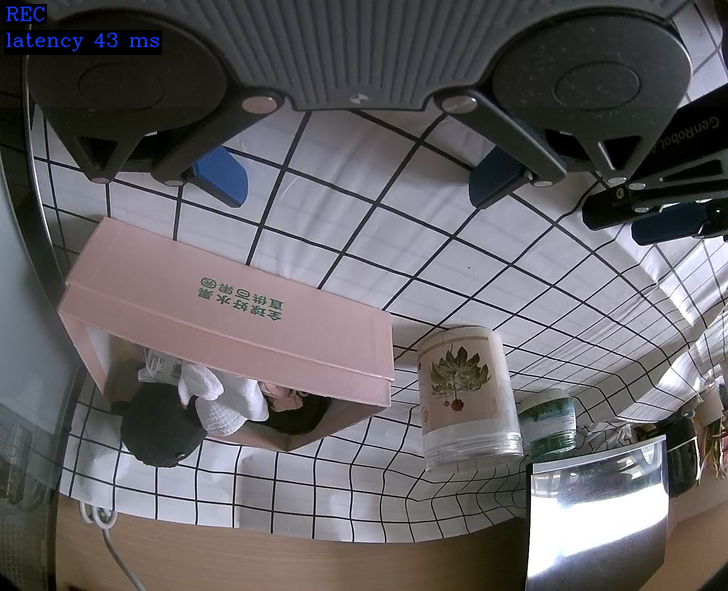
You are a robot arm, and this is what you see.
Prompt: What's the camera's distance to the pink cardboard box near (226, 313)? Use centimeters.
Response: 17

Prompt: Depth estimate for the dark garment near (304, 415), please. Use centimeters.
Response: 26

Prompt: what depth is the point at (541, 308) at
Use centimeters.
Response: 23

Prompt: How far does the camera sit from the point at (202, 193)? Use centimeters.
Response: 15

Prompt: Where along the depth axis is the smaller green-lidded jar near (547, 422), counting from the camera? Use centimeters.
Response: 35

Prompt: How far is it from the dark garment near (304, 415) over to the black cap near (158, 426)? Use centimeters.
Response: 12

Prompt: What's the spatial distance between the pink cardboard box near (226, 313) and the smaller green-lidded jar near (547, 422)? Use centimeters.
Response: 39

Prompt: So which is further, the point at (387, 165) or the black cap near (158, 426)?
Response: black cap near (158, 426)

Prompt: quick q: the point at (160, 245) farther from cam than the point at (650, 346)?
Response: no

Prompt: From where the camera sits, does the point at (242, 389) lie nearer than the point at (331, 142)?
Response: no

